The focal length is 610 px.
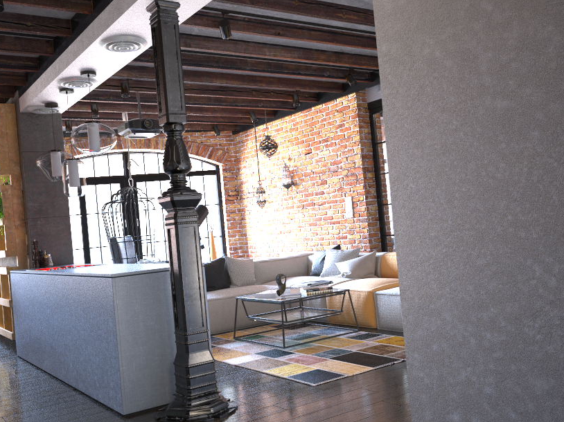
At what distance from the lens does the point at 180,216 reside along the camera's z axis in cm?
352

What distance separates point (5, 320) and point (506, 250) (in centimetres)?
613

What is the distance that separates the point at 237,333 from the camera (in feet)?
20.1

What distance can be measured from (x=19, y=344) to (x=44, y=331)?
1087 mm

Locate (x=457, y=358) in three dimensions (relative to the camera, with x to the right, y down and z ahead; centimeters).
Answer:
(52, 44, 180)

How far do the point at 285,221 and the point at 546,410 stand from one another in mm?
7262

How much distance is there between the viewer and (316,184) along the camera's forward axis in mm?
8160

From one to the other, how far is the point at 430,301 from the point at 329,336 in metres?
3.58

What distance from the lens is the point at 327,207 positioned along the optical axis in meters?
7.99

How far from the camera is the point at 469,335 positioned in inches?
69.2

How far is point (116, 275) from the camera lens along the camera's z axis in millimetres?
3624

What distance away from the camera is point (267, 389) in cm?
393

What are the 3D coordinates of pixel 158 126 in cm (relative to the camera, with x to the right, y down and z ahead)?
(-134, -92, 668)

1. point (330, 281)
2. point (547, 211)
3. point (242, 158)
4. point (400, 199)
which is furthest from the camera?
point (242, 158)

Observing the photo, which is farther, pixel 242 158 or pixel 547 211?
pixel 242 158

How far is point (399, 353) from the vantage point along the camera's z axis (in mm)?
4569

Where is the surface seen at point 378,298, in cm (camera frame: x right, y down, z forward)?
(89, 81, 567)

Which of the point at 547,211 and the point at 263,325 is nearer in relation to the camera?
the point at 547,211

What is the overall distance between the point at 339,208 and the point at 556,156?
20.7ft

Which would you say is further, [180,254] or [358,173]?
[358,173]

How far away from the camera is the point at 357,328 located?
5819 mm

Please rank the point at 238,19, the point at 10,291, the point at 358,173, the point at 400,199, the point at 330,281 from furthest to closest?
1. the point at 358,173
2. the point at 10,291
3. the point at 330,281
4. the point at 238,19
5. the point at 400,199

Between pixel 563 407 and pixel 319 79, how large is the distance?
6109 mm
